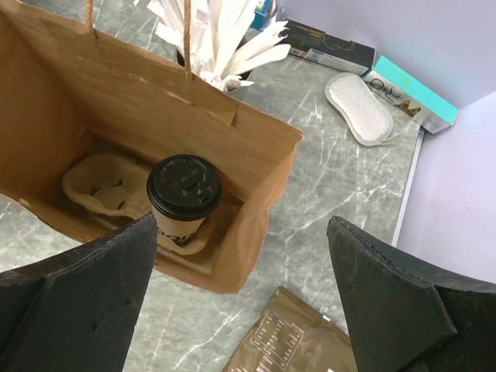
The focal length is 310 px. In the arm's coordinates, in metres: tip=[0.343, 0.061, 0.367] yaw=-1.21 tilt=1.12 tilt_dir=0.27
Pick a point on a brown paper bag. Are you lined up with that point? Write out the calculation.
Brown paper bag: at (81, 91)
Spot straight below the gripper: (214, 245)
Offset right in the picture ≈ -0.153 m
Offset up in the picture ≈ 0.154 m
Picture right, in the arm's axes = (cos(yaw), sin(yaw)) = (cos(-1.21), sin(-1.21)) = (0.353, -0.936)
Picture up, in the arm's axes = (-sin(yaw), cos(yaw)) = (0.936, 0.353)
Move = offset right · picture right + offset up · picture up = -0.153 · (0.353, -0.936) + 0.154 · (0.936, 0.353) = (0.090, 0.198) m
New position = tip + move = (0.343, 0.061) + (0.090, 0.198) = (0.433, 0.259) m
Distance to move = √(0.090² + 0.198²) = 0.217 m
Lined up (within 0.02 m)? 0.217 ≥ 0.02, so no
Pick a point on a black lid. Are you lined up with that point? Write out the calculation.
Black lid: at (183, 185)
Spot straight below the gripper: (214, 245)
Offset right in the picture ≈ -0.043 m
Offset up in the picture ≈ 0.064 m
Picture right, in the arm's axes = (cos(yaw), sin(yaw)) = (cos(-1.21), sin(-1.21)) = (0.353, -0.936)
Picture up, in the arm's axes = (-sin(yaw), cos(yaw)) = (0.936, 0.353)
Move = offset right · picture right + offset up · picture up = -0.043 · (0.353, -0.936) + 0.064 · (0.936, 0.353) = (0.045, 0.063) m
New position = tip + move = (0.343, 0.061) + (0.045, 0.063) = (0.388, 0.124) m
Distance to move = √(0.045² + 0.063²) = 0.077 m
Lined up (within 0.02 m)? 0.077 ≥ 0.02, so no
